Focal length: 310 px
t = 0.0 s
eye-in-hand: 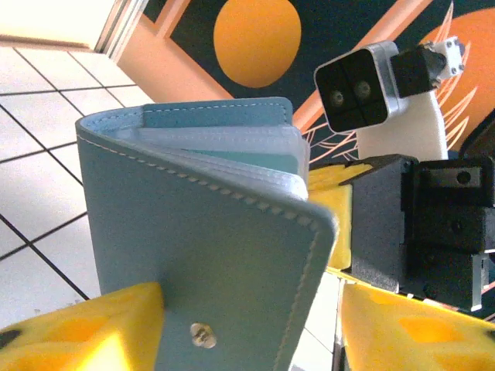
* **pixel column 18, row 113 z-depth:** 39.7 cm
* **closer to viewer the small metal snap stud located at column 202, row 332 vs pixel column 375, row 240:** the small metal snap stud located at column 202, row 332
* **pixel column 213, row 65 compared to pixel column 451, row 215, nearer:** pixel column 451, row 215
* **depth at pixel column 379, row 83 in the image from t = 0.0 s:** 15.6 cm
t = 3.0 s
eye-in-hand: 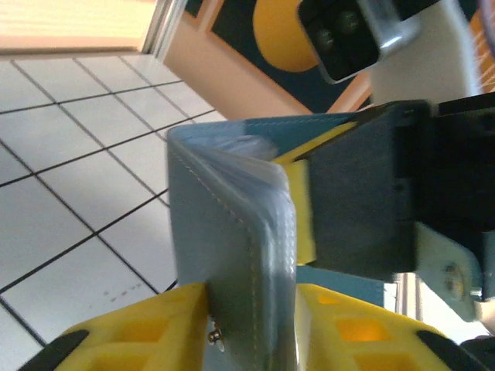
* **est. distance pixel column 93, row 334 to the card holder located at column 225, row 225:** 3.6 cm
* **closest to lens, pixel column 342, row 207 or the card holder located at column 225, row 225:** the card holder located at column 225, row 225
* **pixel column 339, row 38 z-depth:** 13.9 cm
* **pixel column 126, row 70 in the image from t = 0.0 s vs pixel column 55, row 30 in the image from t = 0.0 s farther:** pixel column 126, row 70 in the image from t = 0.0 s
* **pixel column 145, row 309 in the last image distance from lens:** 7.3 cm
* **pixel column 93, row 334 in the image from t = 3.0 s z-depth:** 6.2 cm
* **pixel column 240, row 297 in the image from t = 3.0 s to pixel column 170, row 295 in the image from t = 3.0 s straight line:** 2.1 cm
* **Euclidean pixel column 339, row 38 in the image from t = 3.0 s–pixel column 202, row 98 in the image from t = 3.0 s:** 55.7 cm
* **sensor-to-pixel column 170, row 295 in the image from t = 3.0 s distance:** 8.1 cm
